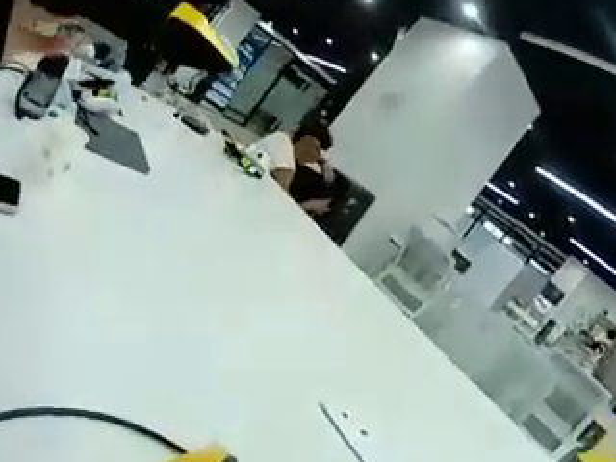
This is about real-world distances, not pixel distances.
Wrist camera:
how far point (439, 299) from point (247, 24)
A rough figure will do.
approximately 592 centimetres

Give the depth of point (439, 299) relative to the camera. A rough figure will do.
approximately 121 centimetres

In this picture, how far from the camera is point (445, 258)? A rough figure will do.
approximately 251 centimetres

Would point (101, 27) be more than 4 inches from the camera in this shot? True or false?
true

